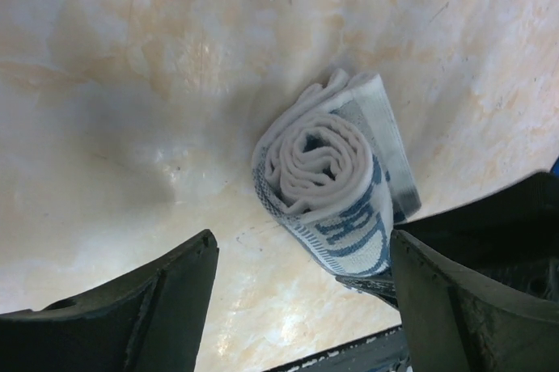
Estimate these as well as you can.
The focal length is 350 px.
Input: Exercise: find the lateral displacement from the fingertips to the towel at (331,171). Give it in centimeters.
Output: right: 1.3 centimetres
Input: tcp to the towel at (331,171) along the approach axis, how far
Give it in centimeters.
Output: 2.7 centimetres
